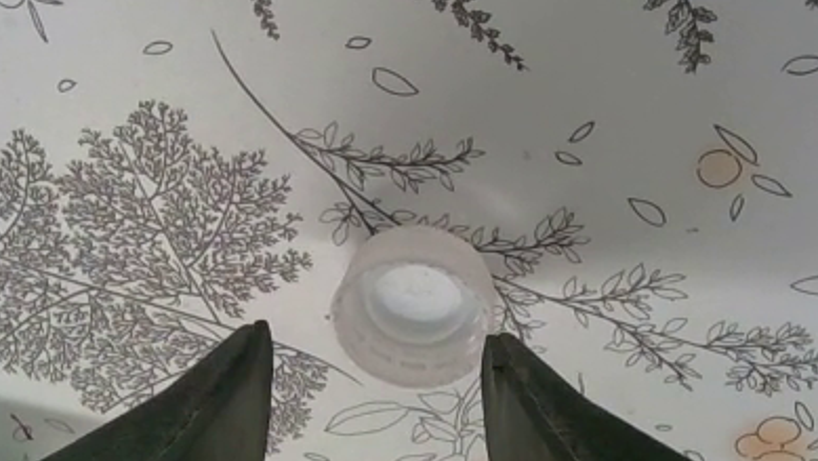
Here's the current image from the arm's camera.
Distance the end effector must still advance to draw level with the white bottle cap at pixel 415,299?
~1.5 cm
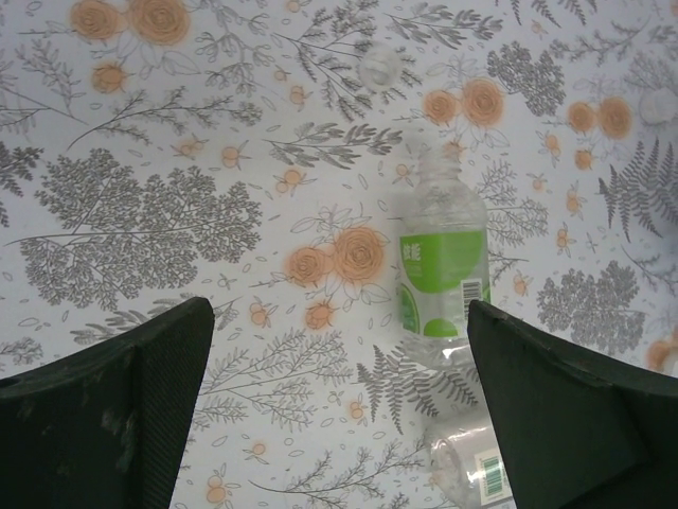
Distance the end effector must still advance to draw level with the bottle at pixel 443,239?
~11.1 cm
